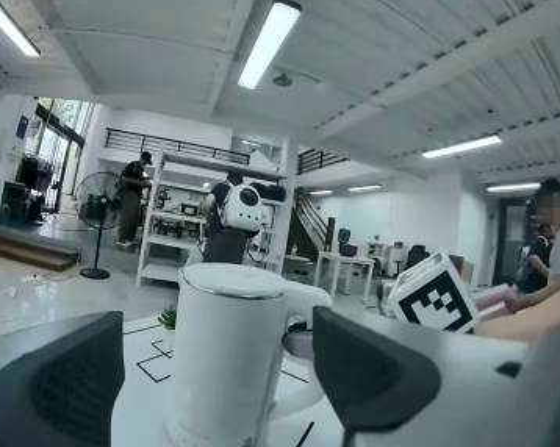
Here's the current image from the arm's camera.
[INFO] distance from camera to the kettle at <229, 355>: 0.24 m
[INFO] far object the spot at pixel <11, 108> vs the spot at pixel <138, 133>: the spot at pixel <138, 133>
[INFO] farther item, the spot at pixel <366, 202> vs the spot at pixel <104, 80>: the spot at pixel <366, 202>
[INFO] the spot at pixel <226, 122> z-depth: 3.52 m
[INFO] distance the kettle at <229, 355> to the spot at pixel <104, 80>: 4.07 m
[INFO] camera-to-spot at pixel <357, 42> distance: 1.90 m
